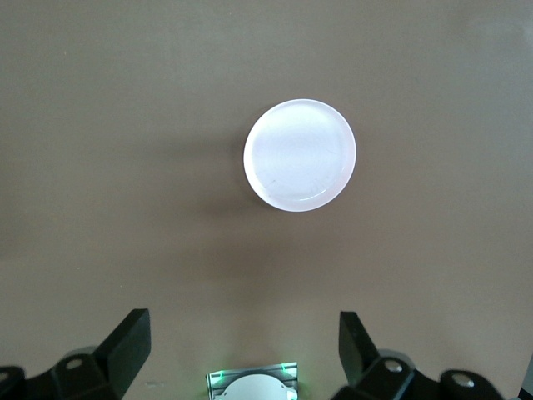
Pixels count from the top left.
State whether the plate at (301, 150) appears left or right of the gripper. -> Easy: right.
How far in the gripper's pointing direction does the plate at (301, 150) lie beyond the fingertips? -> Still 0.386 m.
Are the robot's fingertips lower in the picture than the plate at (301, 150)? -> Yes.
